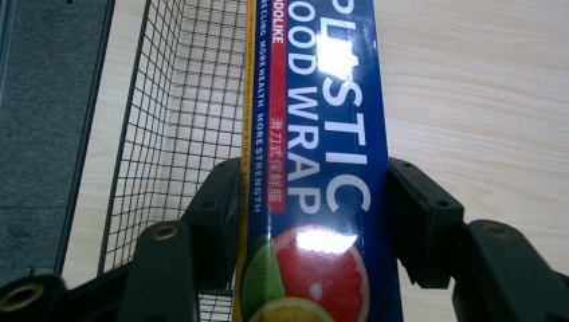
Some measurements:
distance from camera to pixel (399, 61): 300mm
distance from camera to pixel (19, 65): 884mm
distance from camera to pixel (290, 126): 86mm
